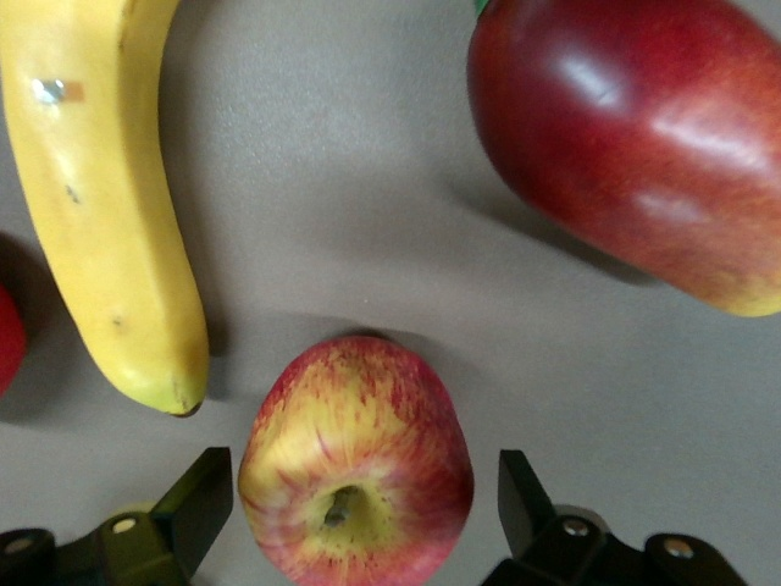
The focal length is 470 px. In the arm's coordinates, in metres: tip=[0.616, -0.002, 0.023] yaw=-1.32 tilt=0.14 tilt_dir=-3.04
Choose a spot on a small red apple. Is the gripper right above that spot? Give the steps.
Small red apple: at (355, 462)
Going straight down, the gripper lands at: (364, 477)
Gap right in the picture ≈ 0.001 m
Gap up in the picture ≈ 0.030 m
Picture right, in the arm's axes = (cos(yaw), sin(yaw)) = (cos(-1.32), sin(-1.32)) = (0.248, -0.969)
Picture up, in the arm's axes = (-sin(yaw), cos(yaw)) = (0.969, 0.248)
Move = gap right · picture right + gap up · picture up = 0.001 · (0.248, -0.969) + 0.030 · (0.969, 0.248) = (0.029, 0.006) m
Target = tip + move = (0.616, -0.002) + (0.029, 0.006) = (0.645, 0.004) m
Distance to move = √(0.029² + 0.006²) = 0.030 m
Lined up (within 0.02 m)? 0.030 ≥ 0.02, so no
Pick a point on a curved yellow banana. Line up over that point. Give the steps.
Curved yellow banana: at (107, 202)
Going straight down, the gripper lands at: (364, 477)
Gap right in the picture ≈ -0.069 m
Gap up in the picture ≈ 0.095 m
Picture right, in the arm's axes = (cos(yaw), sin(yaw)) = (cos(-1.32), sin(-1.32)) = (0.248, -0.969)
Picture up, in the arm's axes = (-sin(yaw), cos(yaw)) = (0.969, 0.248)
Move = gap right · picture right + gap up · picture up = -0.069 · (0.248, -0.969) + 0.095 · (0.969, 0.248) = (0.075, 0.090) m
Target = tip + move = (0.616, -0.002) + (0.075, 0.090) = (0.691, 0.088) m
Distance to move = √(0.075² + 0.090²) = 0.117 m
Lined up already (within 0.02 m)? 0.117 ≥ 0.02, so no
